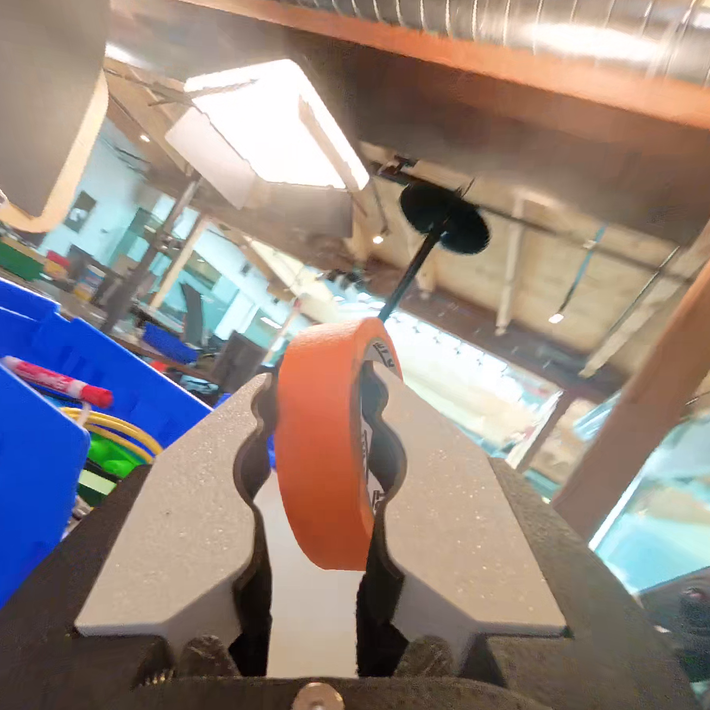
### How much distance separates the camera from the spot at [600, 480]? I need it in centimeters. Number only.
166.6

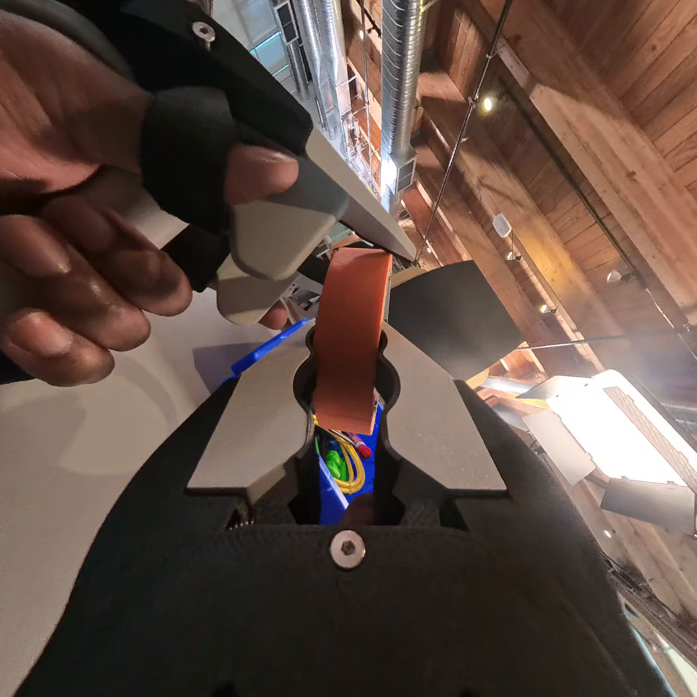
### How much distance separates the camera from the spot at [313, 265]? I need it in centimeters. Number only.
17.3

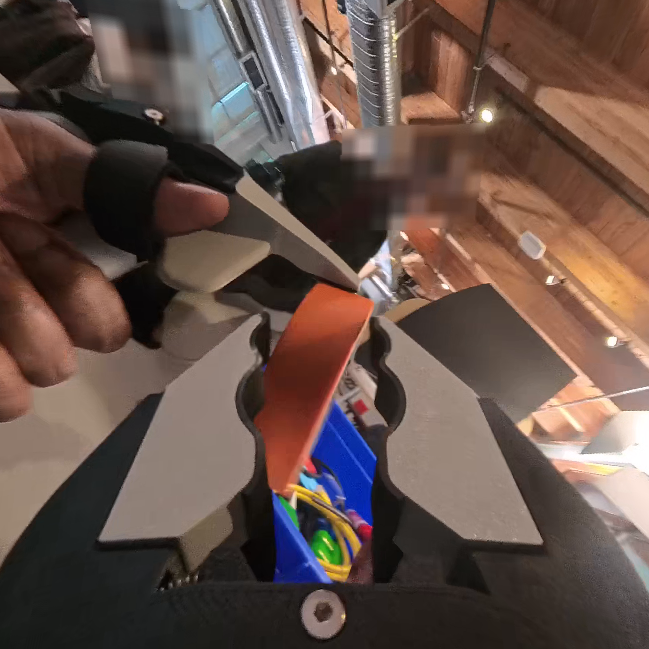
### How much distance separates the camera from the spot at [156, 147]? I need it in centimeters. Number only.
13.8

